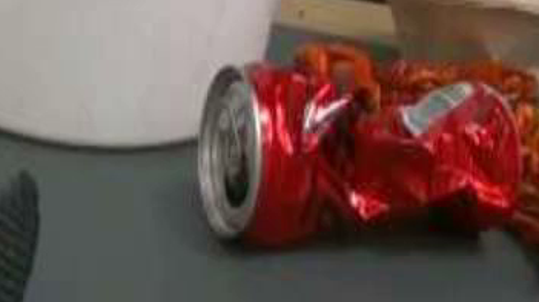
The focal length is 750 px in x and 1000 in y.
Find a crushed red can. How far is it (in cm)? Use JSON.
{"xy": [298, 163], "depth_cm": 27.9}
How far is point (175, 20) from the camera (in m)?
0.329
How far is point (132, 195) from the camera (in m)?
0.313
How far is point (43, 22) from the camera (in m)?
0.314
